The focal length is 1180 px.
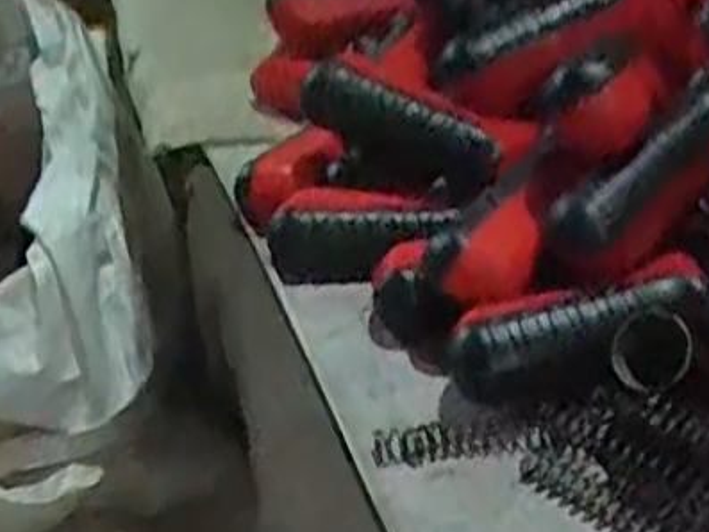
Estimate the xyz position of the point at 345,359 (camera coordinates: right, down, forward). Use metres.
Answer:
(-0.004, 0.042, 0.523)

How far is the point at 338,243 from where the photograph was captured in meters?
0.580

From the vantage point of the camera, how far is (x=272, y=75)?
0.757m

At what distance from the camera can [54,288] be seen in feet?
2.863

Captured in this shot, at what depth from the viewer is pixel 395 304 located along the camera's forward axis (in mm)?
537

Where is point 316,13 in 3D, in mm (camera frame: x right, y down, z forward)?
(-25, -166, 785)

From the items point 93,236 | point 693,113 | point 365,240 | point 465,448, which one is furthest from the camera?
point 93,236

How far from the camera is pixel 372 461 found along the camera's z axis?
18.42 inches

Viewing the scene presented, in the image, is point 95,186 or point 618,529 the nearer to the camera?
point 618,529

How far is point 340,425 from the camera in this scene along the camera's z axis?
0.484 metres

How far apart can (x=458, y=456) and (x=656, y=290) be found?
0.347 ft

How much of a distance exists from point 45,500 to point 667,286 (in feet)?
1.686

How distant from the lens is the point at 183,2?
865mm

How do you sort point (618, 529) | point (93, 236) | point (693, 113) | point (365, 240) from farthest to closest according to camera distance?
point (93, 236), point (365, 240), point (693, 113), point (618, 529)

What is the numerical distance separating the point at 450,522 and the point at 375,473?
41 mm

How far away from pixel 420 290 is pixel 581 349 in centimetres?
8.1

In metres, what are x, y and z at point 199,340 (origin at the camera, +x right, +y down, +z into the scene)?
(-0.115, 0.055, 0.864)

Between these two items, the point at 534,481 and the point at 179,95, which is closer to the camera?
the point at 534,481

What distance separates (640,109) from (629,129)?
10 millimetres

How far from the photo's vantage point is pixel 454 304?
51.0cm

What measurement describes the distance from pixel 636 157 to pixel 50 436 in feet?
1.631

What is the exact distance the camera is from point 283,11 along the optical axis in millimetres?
777

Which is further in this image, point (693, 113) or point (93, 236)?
point (93, 236)
